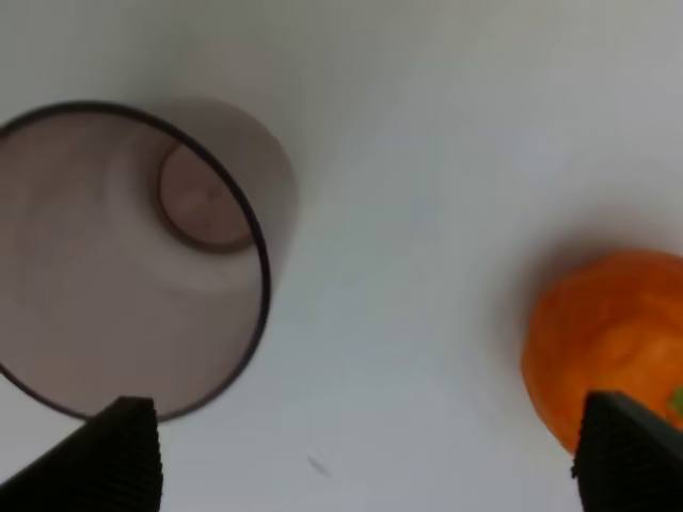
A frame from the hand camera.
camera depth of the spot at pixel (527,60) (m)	0.20
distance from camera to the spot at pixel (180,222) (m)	0.23
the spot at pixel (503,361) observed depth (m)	0.22
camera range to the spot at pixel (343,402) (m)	0.23
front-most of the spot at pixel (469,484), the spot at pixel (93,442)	spot at pixel (93,442)
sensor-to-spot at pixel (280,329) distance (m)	0.23
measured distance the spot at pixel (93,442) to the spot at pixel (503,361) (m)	0.16
